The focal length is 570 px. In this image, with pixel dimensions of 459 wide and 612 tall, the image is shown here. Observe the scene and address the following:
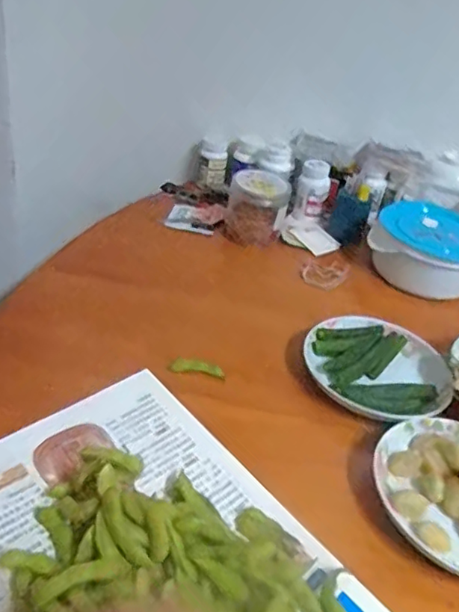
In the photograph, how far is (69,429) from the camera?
515 millimetres

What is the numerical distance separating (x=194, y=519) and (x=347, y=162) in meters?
0.672

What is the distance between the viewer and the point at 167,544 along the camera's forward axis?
1.326 feet

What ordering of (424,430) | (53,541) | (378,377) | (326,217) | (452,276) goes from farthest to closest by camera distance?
(326,217)
(452,276)
(378,377)
(424,430)
(53,541)

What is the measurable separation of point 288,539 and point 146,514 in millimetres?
118

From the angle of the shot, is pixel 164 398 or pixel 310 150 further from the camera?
pixel 310 150

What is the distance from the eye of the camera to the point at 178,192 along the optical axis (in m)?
0.941

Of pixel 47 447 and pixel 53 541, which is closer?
pixel 53 541

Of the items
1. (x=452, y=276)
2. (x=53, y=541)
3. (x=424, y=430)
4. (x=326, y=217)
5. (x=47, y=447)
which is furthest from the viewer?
(x=326, y=217)

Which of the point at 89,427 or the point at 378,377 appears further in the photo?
the point at 378,377

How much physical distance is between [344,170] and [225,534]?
26.42 inches

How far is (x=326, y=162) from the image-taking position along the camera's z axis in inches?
35.37

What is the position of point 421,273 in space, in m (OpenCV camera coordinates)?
(0.268, -0.046, 0.802)

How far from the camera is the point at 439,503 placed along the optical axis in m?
0.494

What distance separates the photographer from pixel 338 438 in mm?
550

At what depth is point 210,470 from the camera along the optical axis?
0.500 metres

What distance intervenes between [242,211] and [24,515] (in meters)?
0.499

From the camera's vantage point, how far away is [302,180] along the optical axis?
2.974 ft

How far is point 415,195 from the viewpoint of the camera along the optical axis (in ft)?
2.929

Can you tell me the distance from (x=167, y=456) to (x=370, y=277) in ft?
1.422

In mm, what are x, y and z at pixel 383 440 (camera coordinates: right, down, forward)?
(139, 120, 526)

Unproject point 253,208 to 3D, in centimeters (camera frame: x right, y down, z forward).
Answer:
(3.3, -13.9, 79.7)

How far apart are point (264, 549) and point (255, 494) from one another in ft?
0.175
